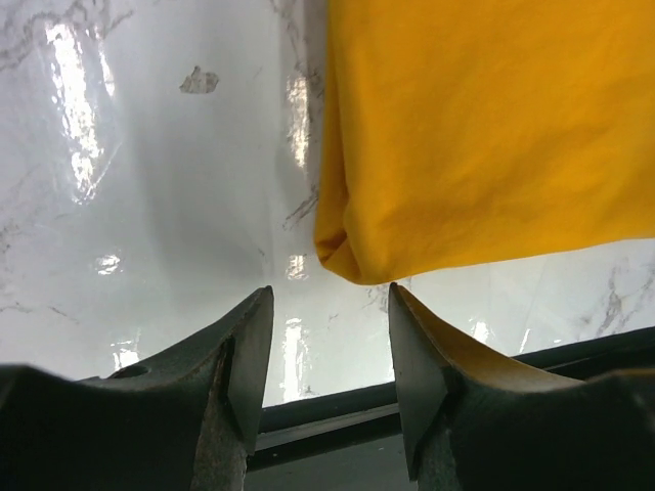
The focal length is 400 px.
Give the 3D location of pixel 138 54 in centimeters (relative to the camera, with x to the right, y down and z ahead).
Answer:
(-5.5, -5.4, 11.2)

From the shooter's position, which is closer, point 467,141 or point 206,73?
point 206,73

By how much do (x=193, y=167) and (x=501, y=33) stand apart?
0.366 ft

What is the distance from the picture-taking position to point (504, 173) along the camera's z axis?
15.3cm

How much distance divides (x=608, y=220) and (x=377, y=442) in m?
0.163

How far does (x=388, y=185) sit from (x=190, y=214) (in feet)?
0.226

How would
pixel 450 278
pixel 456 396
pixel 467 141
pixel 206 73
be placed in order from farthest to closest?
pixel 450 278 > pixel 467 141 > pixel 206 73 > pixel 456 396

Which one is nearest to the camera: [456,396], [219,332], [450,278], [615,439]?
[615,439]

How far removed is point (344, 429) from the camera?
0.707 ft

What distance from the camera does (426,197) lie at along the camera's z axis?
0.489 ft

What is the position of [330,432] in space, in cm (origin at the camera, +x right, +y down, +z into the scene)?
(-0.2, 9.8, 21.2)

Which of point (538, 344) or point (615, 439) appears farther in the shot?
point (538, 344)

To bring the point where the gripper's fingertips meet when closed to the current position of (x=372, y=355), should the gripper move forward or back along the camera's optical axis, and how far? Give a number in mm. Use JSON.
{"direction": "forward", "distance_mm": 45}

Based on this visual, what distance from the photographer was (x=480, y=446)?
2.31 inches

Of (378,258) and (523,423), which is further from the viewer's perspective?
(378,258)

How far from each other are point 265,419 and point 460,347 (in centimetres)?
13.1

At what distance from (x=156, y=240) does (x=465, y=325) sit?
0.154 m

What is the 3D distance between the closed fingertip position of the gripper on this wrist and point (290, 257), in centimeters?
2.2

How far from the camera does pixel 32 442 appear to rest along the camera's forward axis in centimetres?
3.6

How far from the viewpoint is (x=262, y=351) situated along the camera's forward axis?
12.7 cm

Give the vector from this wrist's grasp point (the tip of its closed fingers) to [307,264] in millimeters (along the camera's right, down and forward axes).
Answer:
(-9, -12, 10)

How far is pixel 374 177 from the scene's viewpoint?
139 mm

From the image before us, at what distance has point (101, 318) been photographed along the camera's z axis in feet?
0.461

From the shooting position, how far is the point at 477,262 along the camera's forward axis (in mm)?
169

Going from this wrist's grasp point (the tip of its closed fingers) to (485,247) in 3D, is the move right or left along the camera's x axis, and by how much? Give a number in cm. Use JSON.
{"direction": "right", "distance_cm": 6.4}

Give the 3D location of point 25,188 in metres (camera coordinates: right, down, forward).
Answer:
(-0.090, -0.017, 0.116)

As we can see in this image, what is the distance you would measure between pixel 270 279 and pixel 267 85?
0.233 ft
